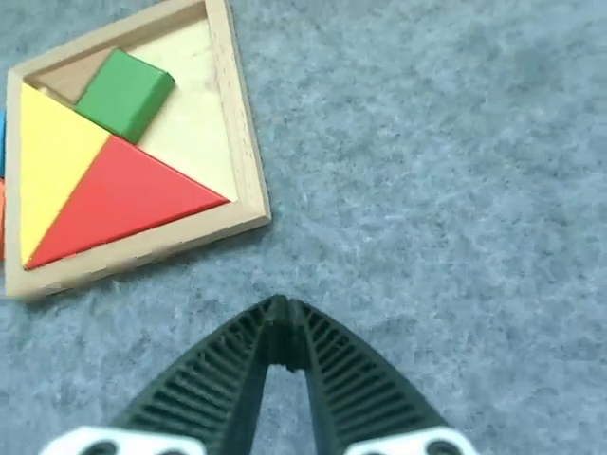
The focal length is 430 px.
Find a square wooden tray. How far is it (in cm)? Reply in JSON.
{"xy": [161, 30], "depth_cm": 20.2}
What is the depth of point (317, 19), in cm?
18.8
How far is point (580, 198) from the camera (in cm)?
14.0
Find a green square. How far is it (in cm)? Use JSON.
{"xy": [127, 92], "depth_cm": 18.9}
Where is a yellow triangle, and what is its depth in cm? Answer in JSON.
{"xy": [62, 142], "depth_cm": 19.2}
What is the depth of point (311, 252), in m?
0.157
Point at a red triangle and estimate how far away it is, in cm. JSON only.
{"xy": [129, 193], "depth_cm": 17.4}
